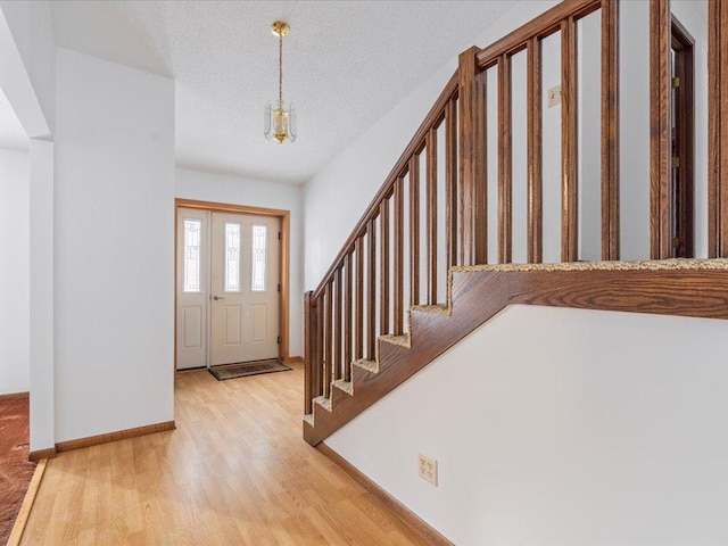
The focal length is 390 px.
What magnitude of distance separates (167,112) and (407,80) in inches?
69.8

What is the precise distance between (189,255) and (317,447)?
3.19 meters

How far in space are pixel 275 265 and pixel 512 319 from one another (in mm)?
4391

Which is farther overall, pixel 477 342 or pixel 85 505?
pixel 85 505

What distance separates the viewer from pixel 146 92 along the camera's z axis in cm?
276

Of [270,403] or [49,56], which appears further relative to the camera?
[270,403]

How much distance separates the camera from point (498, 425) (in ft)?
4.44

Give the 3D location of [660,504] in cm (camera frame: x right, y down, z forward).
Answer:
(73, 57, 96)

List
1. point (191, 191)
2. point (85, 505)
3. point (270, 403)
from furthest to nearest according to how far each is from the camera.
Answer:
point (191, 191) > point (270, 403) > point (85, 505)

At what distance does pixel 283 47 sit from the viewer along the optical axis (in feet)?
7.95

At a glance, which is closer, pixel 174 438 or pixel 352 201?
pixel 174 438

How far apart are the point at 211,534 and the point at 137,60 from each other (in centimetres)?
286

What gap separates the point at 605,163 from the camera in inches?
40.8

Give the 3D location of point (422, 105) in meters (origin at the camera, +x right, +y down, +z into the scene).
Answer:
(0.44, -1.27, 2.93)

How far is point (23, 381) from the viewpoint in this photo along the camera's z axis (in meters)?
3.64

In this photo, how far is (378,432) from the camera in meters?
1.97

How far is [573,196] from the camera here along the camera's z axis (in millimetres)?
1133

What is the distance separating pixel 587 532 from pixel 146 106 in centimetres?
335

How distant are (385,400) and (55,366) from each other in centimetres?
211

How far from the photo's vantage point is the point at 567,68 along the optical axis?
44.8 inches

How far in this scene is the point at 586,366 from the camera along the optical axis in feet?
3.62

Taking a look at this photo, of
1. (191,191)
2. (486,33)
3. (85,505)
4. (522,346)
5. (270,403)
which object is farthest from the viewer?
(191,191)

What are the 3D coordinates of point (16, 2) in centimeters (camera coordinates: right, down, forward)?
(-135, -105, 150)
